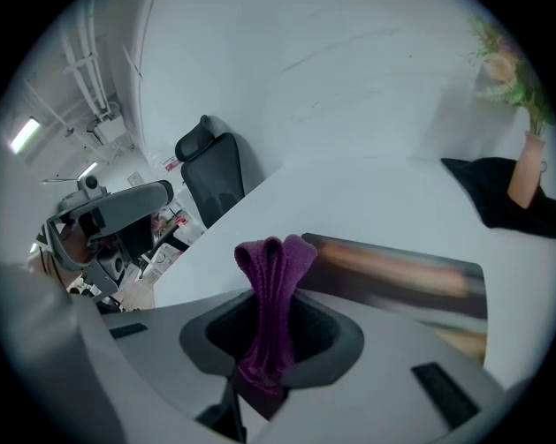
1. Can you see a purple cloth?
yes
